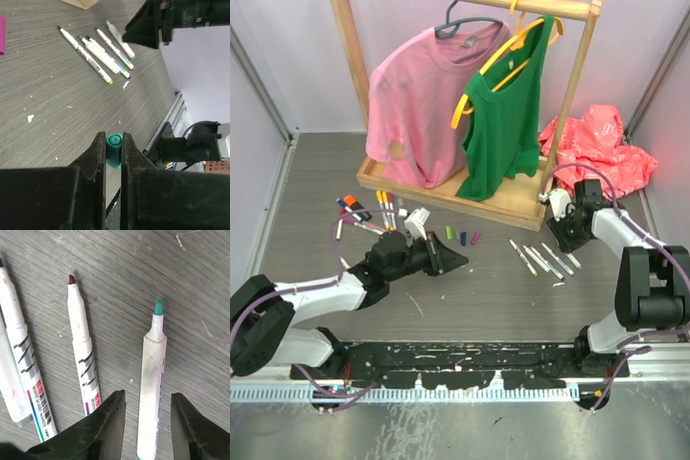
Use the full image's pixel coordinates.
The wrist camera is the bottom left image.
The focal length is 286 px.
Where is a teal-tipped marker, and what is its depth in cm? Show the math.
Position in the image: (152, 382)
Opposite edges: (141, 383), (162, 384)
Size in pixels = sqrt((162 - 141)^2 + (384 - 383)^2) = 21 px
Physical size ≈ 1.2 cm
Distance = focal length * physical size / size in pixels = 286 * 1.2 / 21 = 16.3 cm
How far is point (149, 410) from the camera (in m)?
0.171
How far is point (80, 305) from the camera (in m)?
0.140
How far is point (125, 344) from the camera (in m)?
0.160
